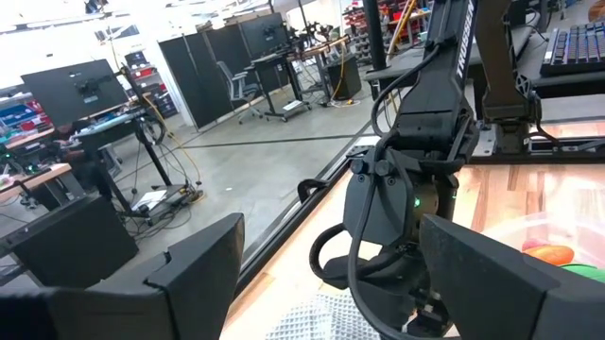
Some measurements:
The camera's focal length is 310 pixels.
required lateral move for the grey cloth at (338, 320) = right
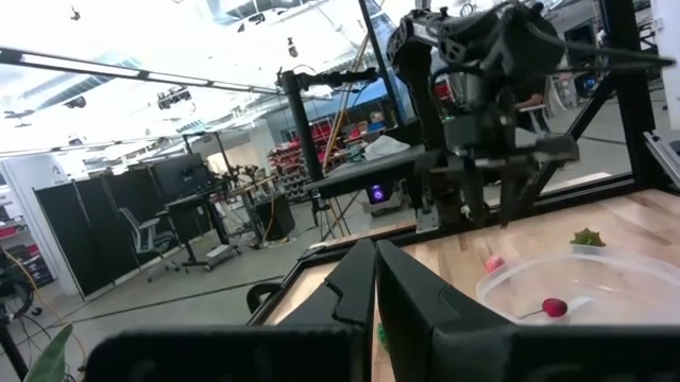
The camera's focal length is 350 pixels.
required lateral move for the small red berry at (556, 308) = right
